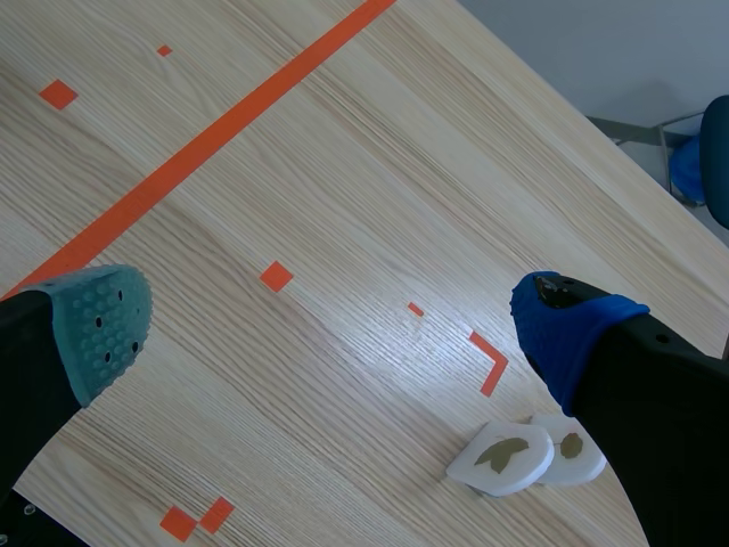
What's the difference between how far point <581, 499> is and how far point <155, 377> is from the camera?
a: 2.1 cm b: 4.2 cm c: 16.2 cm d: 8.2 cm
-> d
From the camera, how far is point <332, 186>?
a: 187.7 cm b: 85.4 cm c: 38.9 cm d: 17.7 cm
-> c
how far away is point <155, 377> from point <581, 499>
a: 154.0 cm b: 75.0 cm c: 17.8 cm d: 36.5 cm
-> d
